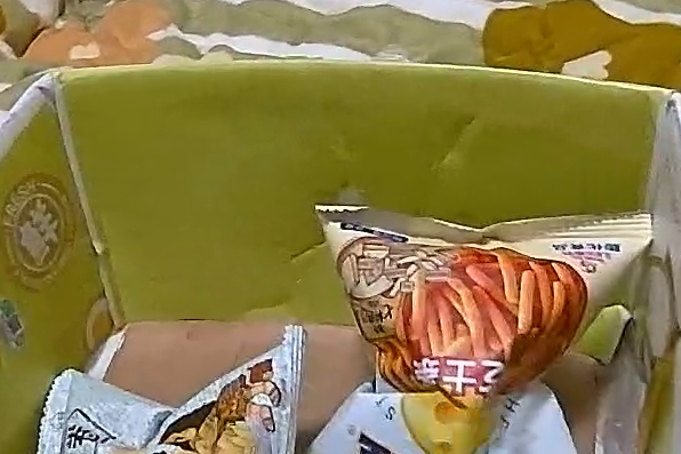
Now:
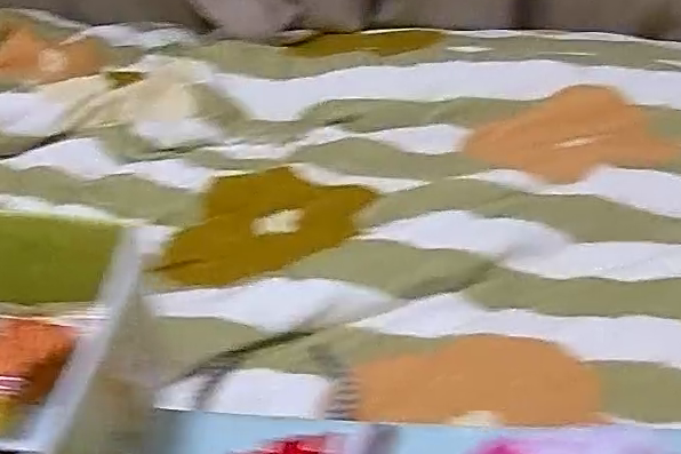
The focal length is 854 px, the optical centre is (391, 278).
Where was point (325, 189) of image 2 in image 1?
[636, 27]
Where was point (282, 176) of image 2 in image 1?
[581, 10]
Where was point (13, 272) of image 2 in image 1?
[420, 161]
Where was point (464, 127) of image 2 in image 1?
out of view
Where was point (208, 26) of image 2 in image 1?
out of view
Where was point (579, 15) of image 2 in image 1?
out of view
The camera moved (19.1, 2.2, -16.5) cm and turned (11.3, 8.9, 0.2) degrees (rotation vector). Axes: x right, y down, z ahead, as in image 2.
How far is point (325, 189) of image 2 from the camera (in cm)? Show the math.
Match in image 1: (636, 27)
Lens distortion: too large to triangulate
Depth by eye ≈ 101.7 cm
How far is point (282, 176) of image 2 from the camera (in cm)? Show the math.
Match in image 1: (581, 10)
Lens distortion: too large to triangulate
Depth by eye ≈ 105.1 cm
